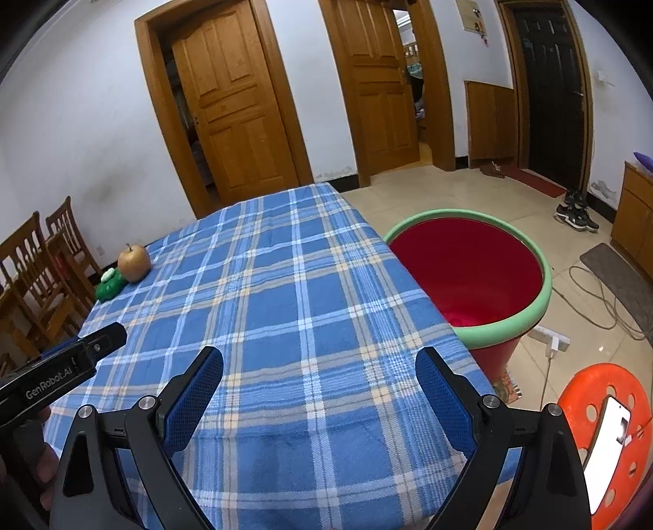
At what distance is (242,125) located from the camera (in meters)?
1.729

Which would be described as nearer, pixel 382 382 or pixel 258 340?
pixel 382 382

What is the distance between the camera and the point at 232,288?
295 millimetres

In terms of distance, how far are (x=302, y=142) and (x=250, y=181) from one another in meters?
0.647

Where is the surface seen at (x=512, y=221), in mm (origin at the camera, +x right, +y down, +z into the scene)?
(1173, -350, 1191)

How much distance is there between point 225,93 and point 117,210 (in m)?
1.340

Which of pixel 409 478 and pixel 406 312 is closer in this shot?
pixel 409 478

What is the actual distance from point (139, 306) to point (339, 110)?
1.817 m

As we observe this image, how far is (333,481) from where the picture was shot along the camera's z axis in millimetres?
118

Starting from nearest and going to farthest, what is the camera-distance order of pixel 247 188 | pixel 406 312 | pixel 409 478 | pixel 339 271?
pixel 409 478 < pixel 406 312 < pixel 339 271 < pixel 247 188

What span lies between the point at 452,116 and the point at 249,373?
2429 millimetres

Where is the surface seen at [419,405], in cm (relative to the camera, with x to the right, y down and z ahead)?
(6.7, 8.5, 14.7)

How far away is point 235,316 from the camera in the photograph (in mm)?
255

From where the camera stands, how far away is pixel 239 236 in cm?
40.5

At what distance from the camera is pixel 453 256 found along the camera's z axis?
38.7 cm

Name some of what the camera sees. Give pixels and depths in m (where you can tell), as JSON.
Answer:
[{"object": "phone", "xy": [607, 444]}, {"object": "orange stool", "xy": [577, 394]}, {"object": "apple", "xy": [133, 263], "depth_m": 0.356}, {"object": "power strip", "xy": [548, 337]}]

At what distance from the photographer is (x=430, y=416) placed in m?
0.137

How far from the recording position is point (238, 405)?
0.569 ft
